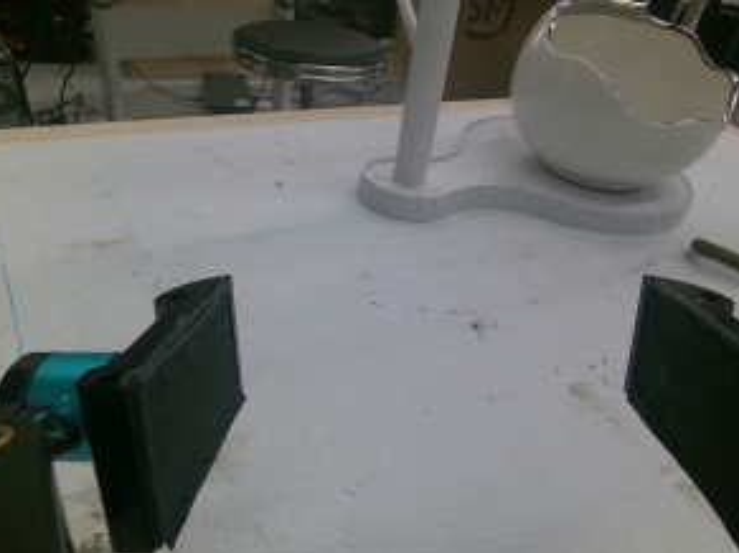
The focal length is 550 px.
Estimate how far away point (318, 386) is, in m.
0.21
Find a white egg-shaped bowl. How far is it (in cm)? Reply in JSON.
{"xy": [638, 128], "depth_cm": 31.2}
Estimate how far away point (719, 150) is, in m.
0.52
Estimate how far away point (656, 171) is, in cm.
33.9
